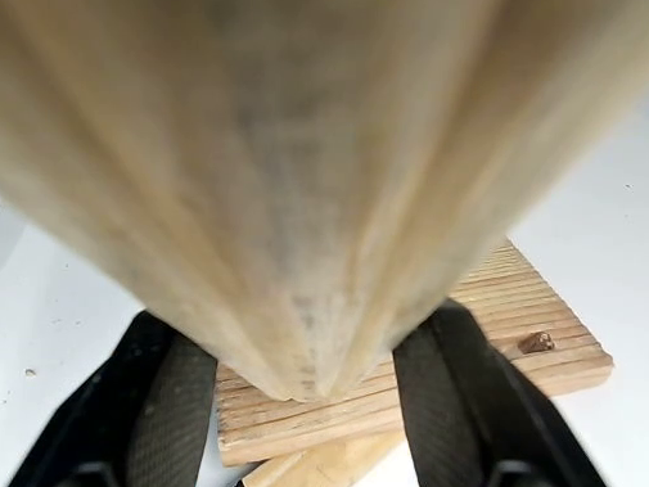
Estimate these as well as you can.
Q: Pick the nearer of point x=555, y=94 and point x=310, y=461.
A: Point x=555, y=94
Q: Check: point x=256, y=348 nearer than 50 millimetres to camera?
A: No
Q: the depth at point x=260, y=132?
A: Approximately 41 millimetres
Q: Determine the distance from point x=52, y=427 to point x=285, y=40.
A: Approximately 64 millimetres
